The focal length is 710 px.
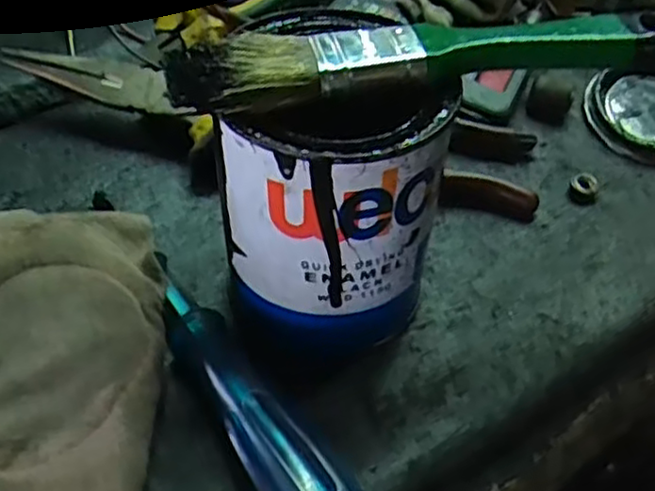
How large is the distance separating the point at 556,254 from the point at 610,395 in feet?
0.223

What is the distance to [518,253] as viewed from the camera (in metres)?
0.328

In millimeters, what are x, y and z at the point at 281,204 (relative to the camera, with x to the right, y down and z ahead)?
(-15, -13, 228)

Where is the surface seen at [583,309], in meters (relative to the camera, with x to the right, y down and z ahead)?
(0.111, 0.028, 0.301)

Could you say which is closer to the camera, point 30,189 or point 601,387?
point 601,387

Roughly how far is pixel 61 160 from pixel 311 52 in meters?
0.178

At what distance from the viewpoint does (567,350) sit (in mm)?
287

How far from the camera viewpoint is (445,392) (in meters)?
0.272

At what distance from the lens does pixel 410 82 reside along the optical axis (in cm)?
22.7

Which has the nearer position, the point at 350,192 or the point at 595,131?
the point at 350,192

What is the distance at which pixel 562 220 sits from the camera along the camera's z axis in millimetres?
344

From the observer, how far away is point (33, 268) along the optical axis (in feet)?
0.904

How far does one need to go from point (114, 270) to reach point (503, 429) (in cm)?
16.1

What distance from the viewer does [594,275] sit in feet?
1.030

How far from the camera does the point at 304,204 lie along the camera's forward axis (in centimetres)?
22.4

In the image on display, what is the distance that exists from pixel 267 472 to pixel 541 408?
0.390ft

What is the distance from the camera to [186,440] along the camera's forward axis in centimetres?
26.0

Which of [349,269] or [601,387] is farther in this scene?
[601,387]

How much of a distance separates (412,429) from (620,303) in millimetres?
114

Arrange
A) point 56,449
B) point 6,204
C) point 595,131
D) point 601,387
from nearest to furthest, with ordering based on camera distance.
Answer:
1. point 56,449
2. point 601,387
3. point 6,204
4. point 595,131

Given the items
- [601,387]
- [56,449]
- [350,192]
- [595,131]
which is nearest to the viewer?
[350,192]

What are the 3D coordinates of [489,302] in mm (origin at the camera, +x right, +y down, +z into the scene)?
(71, 25, 305)

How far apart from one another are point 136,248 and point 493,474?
0.553 ft
